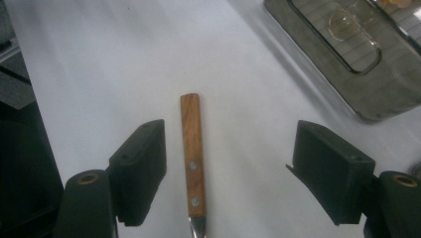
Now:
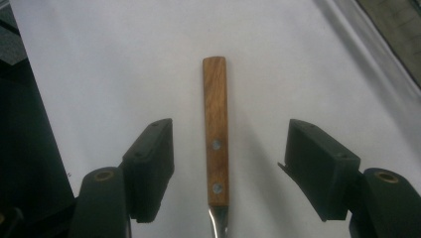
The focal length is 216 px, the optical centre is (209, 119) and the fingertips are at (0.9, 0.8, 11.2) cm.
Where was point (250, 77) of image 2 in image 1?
[219, 108]
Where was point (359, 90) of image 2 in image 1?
[307, 112]
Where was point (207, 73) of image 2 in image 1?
[183, 107]
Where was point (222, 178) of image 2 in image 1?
[199, 193]
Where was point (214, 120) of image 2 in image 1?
[191, 145]
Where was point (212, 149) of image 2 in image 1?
[190, 169]
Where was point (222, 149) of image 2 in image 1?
[198, 168]
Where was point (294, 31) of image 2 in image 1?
[253, 69]
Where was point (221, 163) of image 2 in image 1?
[197, 180]
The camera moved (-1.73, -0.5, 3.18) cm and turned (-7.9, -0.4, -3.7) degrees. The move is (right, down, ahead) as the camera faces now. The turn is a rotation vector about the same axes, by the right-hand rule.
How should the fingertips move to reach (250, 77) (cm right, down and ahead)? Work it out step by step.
Same point in image 1: (219, 108)
Lens distortion: small
Without the rotation = (219, 108) rotated by (7.9, 0.4, 3.7) degrees = (222, 78)
Shift in x = 222 - 250 = -28 px
Pixels from centre = 222 - 209 = 13 px
Depth = (focal length · move right - pixels from centre · move ahead) / shift = (216 · (-1.73) - 13 · 3.18) / (-28) = (-373.68 - 41.34) / (-28) = -415.02 / (-28) = 14.8 cm
Right of the camera = (x - centre x) · depth / focal length = (250 - 209) · 14.8 / 216 = 2.8 cm
Down from the camera = (y - centre y) · depth / focal length = (77 - 119) · 14.8 / 216 = -2.9 cm
From the fingertips = (right, down, depth) - fingertips = (2.8, -2.9, 14.8) - (0.9, 0.8, 11.2) = (1.9, -3.7, 3.6) cm
Between the fingers? no
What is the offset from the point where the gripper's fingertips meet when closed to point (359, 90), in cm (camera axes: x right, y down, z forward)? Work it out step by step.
Same point in image 1: (307, 112)
Lens distortion: small
Without the rotation = (307, 112) rotated by (7.9, 0.4, 3.7) degrees = (311, 88)
Shift in x = 311 - 359 = -48 px
Pixels from centre = 311 - 209 = 102 px
Depth = (focal length · move right - pixels from centre · move ahead) / shift = (216 · (-1.73) - 102 · 3.18) / (-48) = (-373.68 - 324.36) / (-48) = -698.04 / (-48) = 14.5 cm
Right of the camera = (x - centre x) · depth / focal length = (359 - 209) · 14.5 / 216 = 10.1 cm
Down from the camera = (y - centre y) · depth / focal length = (90 - 119) · 14.5 / 216 = -1.9 cm
From the fingertips = (right, down, depth) - fingertips = (10.1, -1.9, 14.5) - (0.9, 0.8, 11.2) = (9.2, -2.7, 3.3) cm
Between the fingers? no
